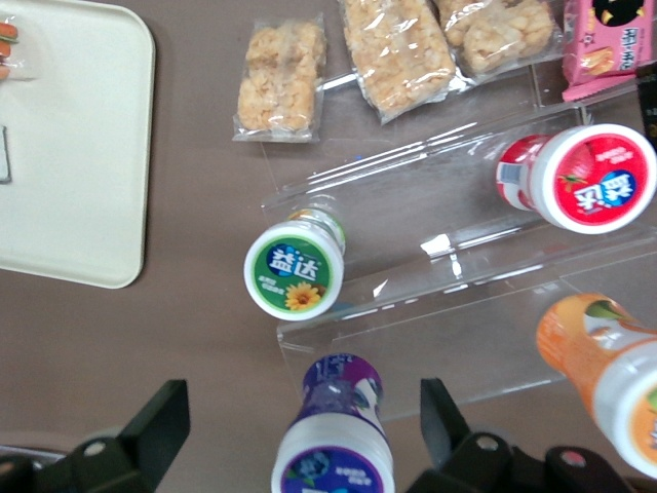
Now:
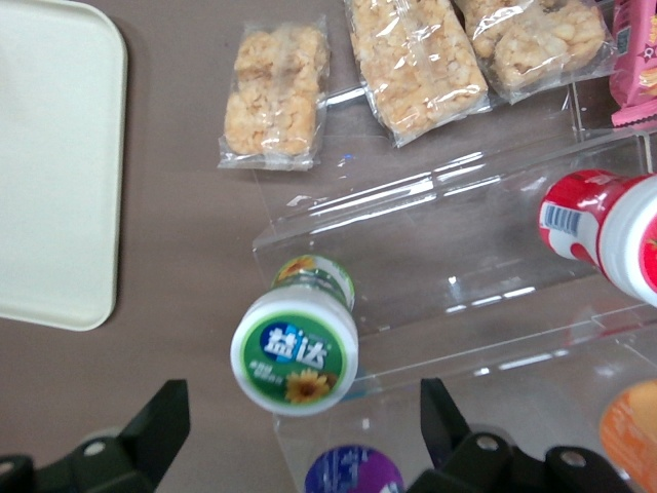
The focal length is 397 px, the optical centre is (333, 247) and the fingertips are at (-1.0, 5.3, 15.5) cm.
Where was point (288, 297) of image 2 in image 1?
[288, 225]
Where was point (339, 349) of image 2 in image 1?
[327, 265]
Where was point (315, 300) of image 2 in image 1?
[309, 228]
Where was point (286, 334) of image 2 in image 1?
[286, 253]
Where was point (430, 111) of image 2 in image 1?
[409, 91]
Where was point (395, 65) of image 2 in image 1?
[381, 53]
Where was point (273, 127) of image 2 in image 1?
[278, 106]
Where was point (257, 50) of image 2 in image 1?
[265, 43]
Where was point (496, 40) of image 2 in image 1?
[464, 31]
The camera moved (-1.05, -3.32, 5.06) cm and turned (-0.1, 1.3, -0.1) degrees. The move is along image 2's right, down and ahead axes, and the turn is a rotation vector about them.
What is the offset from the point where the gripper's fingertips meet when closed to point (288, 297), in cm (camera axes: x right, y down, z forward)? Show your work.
Same point in image 1: (288, 225)
Lens distortion: small
With the camera's turn undone = (288, 225) rotated by (0.1, -1.3, 0.1) degrees = (279, 224)
Shift in y = 224 - 297 = -73 px
Pixels from centre = 224 - 247 = -23 px
Depth = (focal length * move down - pixels from centre * move ahead) / shift = (397 * (-3.32) - (-23) * 5.06) / (-73) = (-1318.04 - (-116.38)) / (-73) = -1201.66 / (-73) = 16.5 cm
Right of the camera = (x - centre x) * depth / focal length = (288 - 333) * 16.5 / 397 = -1.9 cm
Down from the camera = (y - centre y) * depth / focal length = (297 - 247) * 16.5 / 397 = 2.1 cm
From the fingertips = (right, down, depth) - fingertips = (-1.9, 2.1, 16.5) - (-1.0, 5.3, 15.5) = (-0.9, -3.2, 1.0) cm
Would the fingertips close on that exact spot? no
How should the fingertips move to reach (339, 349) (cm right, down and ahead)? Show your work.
Same point in image 1: (327, 265)
Lens distortion: small
With the camera's turn undone = (327, 265) rotated by (0.1, -1.3, 0.1) degrees = (318, 264)
Shift in y = 264 - 349 = -85 px
Pixels from centre = 264 - 247 = 17 px
Depth = (focal length * move down - pixels from centre * move ahead) / shift = (397 * (-3.32) - 17 * 5.06) / (-85) = (-1318.04 - 86.02) / (-85) = -1404.06 / (-85) = 16.5 cm
Right of the camera = (x - centre x) * depth / focal length = (339 - 333) * 16.5 / 397 = 0.2 cm
Down from the camera = (y - centre y) * depth / focal length = (349 - 247) * 16.5 / 397 = 4.2 cm
From the fingertips = (right, down, depth) - fingertips = (0.2, 4.2, 16.5) - (-1.0, 5.3, 15.5) = (1.2, -1.1, 1.0) cm
Would the fingertips close on that exact spot? maybe
